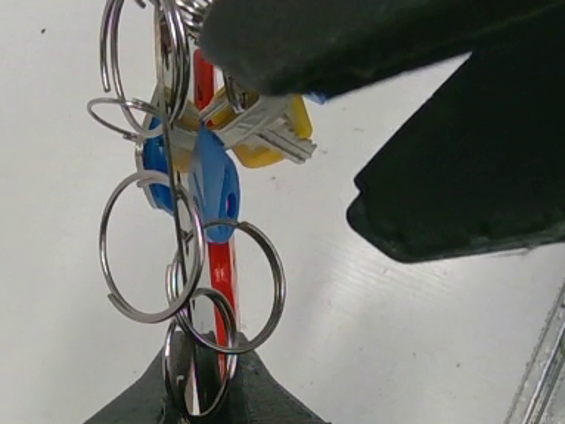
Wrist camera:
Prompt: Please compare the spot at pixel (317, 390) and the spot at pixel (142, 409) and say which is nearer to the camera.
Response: The spot at pixel (142, 409)

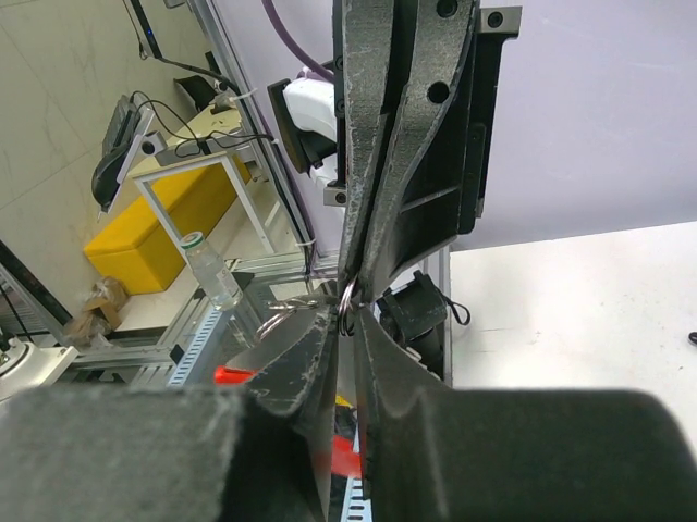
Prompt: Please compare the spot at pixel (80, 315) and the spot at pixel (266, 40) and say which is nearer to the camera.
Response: The spot at pixel (266, 40)

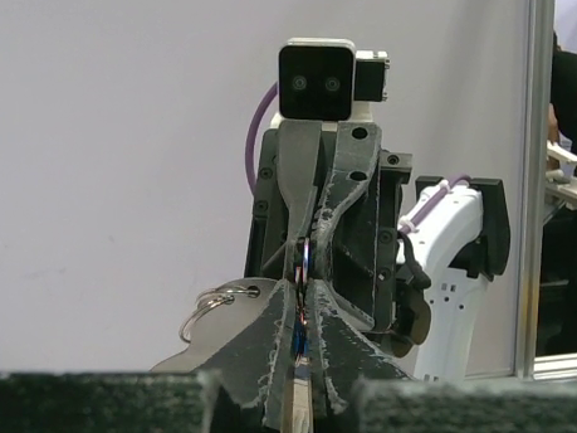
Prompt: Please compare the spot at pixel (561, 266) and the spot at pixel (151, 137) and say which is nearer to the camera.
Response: The spot at pixel (151, 137)

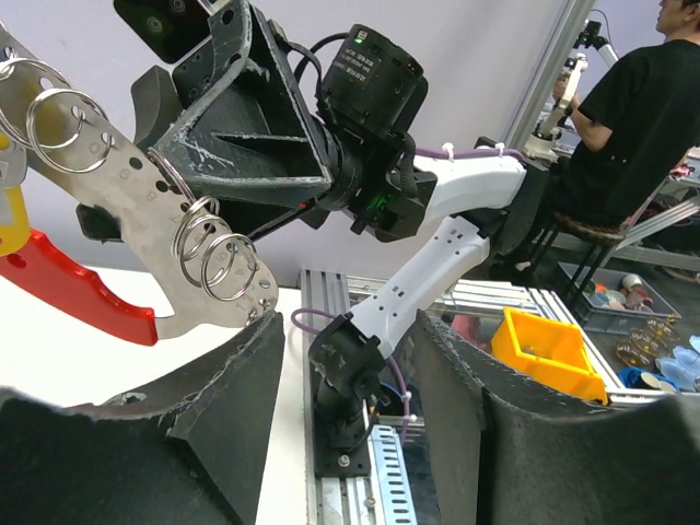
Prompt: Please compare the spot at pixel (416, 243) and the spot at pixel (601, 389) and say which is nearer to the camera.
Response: The spot at pixel (601, 389)

